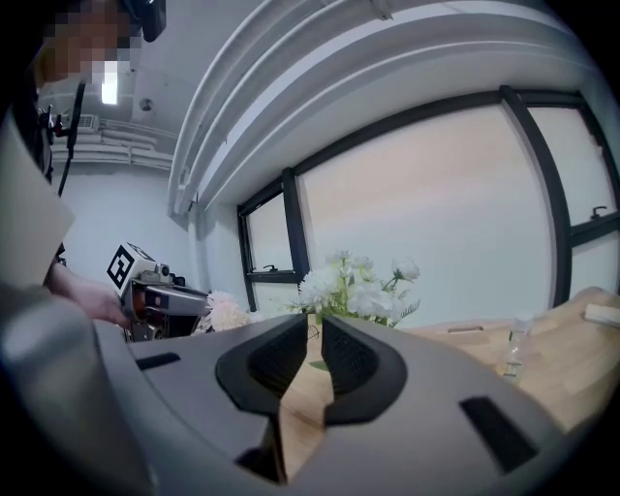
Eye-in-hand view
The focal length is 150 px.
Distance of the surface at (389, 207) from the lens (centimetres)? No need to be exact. 77
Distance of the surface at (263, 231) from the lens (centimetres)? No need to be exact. 150
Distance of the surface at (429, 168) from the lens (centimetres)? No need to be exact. 61
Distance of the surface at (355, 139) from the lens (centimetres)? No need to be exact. 81
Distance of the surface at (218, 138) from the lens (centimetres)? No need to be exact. 84
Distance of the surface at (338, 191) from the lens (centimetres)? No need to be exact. 97
